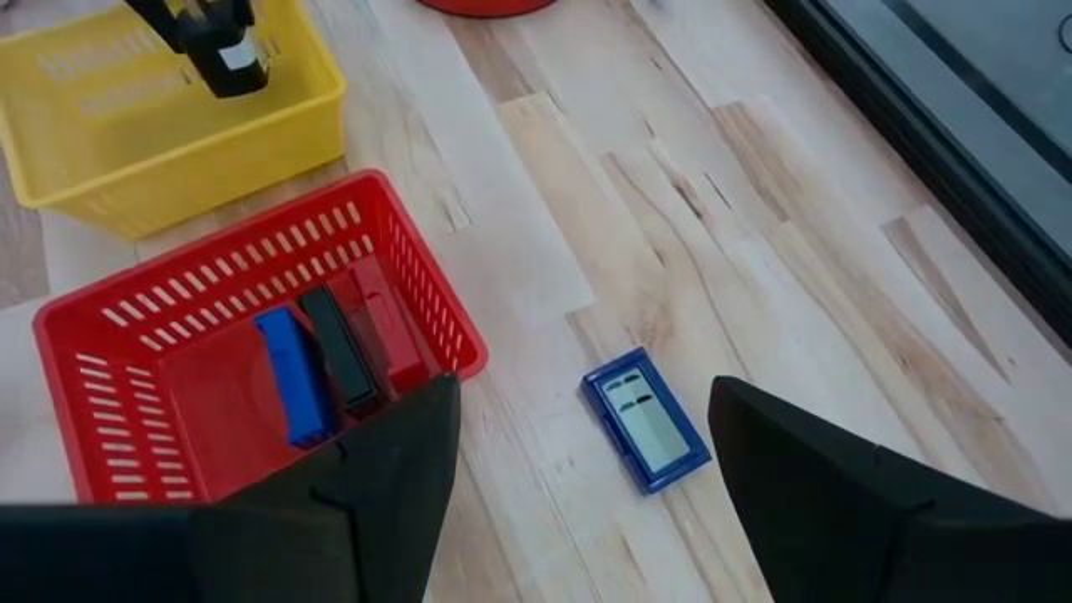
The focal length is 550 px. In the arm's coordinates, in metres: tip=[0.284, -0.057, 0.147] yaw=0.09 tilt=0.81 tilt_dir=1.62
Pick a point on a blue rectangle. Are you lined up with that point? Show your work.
Blue rectangle: pixel (660, 463)
Going straight down, the gripper lands at: (541, 496)
Error right in the image ≈ 0.055 m
Error up in the image ≈ 0.014 m
Image right, in the arm's axes = (cos(yaw), sin(yaw)) = (cos(0.09), sin(0.09)) = (0.996, 0.090)
Image up, in the arm's axes = (-sin(yaw), cos(yaw)) = (-0.090, 0.996)
Move = error right · image right + error up · image up = 0.055 · (0.996, 0.090) + 0.014 · (-0.090, 0.996) = (0.054, 0.019) m
New position = tip + move = (0.284, -0.057) + (0.054, 0.019) = (0.338, -0.038) m
Length of the move = √(0.054² + 0.019²) = 0.057 m
Lined up (within 0.02 m)? 0.057 ≥ 0.02, so no
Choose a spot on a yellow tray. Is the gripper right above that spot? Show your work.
Yellow tray: pixel (84, 89)
Going straight down, the gripper lands at: (541, 496)
Error right in the image ≈ -0.260 m
Error up in the image ≈ 0.211 m
Image right, in the arm's axes = (cos(yaw), sin(yaw)) = (cos(0.09), sin(0.09)) = (0.996, 0.090)
Image up, in the arm's axes = (-sin(yaw), cos(yaw)) = (-0.090, 0.996)
Move = error right · image right + error up · image up = -0.260 · (0.996, 0.090) + 0.211 · (-0.090, 0.996) = (-0.278, 0.187) m
New position = tip + move = (0.284, -0.057) + (-0.278, 0.187) = (0.006, 0.130) m
Length of the move = √((-0.278)² + 0.187²) = 0.335 m
Lined up (within 0.02 m)? 0.335 ≥ 0.02, so no
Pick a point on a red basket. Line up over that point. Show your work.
Red basket: pixel (154, 357)
Going straight down, the gripper lands at: (541, 496)
Error right in the image ≈ -0.188 m
Error up in the image ≈ 0.060 m
Image right, in the arm's axes = (cos(yaw), sin(yaw)) = (cos(0.09), sin(0.09)) = (0.996, 0.090)
Image up, in the arm's axes = (-sin(yaw), cos(yaw)) = (-0.090, 0.996)
Move = error right · image right + error up · image up = -0.188 · (0.996, 0.090) + 0.060 · (-0.090, 0.996) = (-0.193, 0.043) m
New position = tip + move = (0.284, -0.057) + (-0.193, 0.043) = (0.091, -0.014) m
Length of the move = √((-0.193)² + 0.043²) = 0.198 m
Lined up to begin with (within 0.02 m)? 0.198 ≥ 0.02, so no
